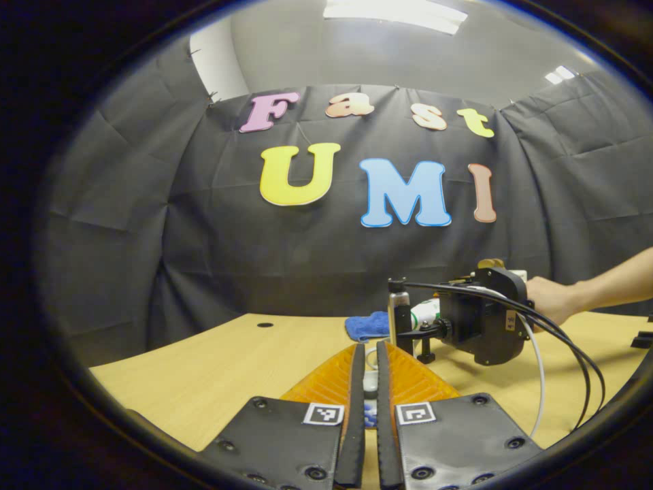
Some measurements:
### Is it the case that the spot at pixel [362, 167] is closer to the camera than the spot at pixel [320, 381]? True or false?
false

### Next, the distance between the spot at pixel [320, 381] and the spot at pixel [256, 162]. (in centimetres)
97.4

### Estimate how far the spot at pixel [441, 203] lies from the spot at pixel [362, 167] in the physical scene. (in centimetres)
36.1

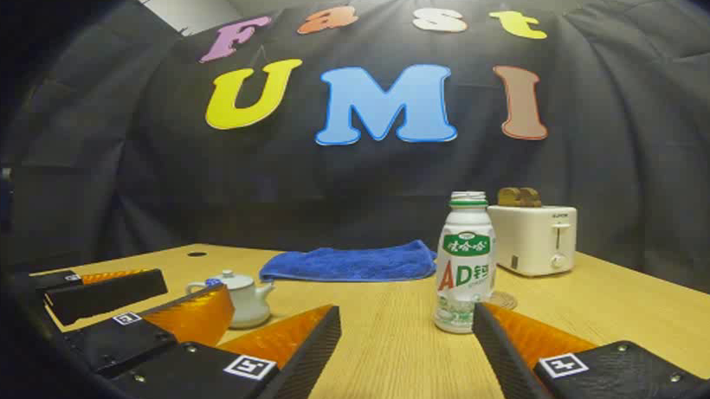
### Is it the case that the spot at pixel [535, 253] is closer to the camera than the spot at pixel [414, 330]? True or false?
false

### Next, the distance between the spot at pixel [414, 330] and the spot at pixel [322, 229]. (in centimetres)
42.1

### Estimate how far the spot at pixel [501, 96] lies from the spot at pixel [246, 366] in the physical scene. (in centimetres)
74.5

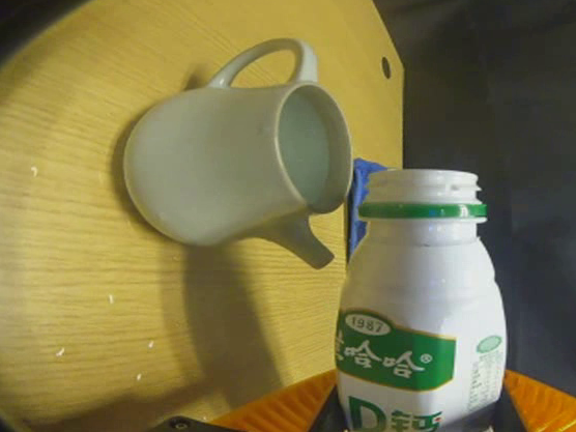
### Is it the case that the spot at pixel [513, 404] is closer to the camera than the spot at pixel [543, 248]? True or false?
true

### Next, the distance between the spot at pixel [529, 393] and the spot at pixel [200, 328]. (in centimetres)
15.4

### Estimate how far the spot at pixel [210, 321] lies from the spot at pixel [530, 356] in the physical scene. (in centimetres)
46.0

